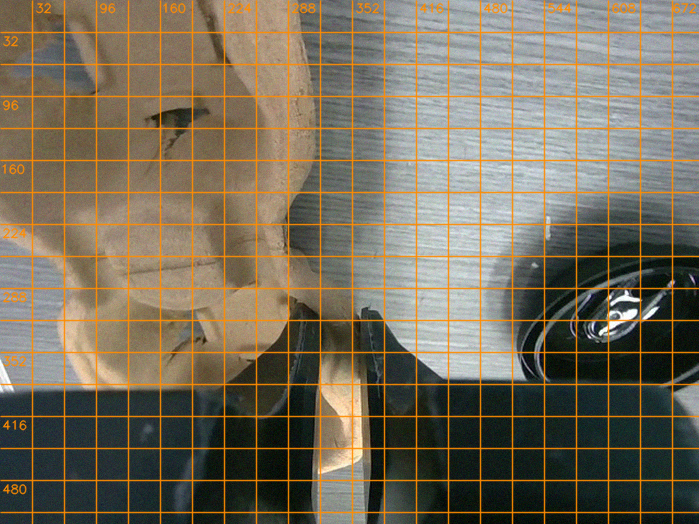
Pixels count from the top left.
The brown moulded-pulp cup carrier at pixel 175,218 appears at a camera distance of one hundred sixteen millimetres.
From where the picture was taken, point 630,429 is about thirty-two millimetres away.
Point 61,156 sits one hundred twenty-six millimetres from the camera.
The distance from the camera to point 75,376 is two hundred sixteen millimetres.
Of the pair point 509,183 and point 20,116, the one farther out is point 509,183.
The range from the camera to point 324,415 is one hundred fifty-five millimetres.
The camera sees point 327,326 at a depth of one hundred thirty-one millimetres.
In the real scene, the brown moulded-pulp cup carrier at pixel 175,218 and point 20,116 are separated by fifty-two millimetres, point to point.
